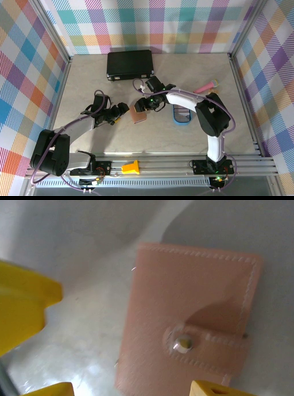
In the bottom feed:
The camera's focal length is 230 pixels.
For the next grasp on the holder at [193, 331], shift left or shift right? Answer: right
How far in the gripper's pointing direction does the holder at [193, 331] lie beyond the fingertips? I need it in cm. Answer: 3.7
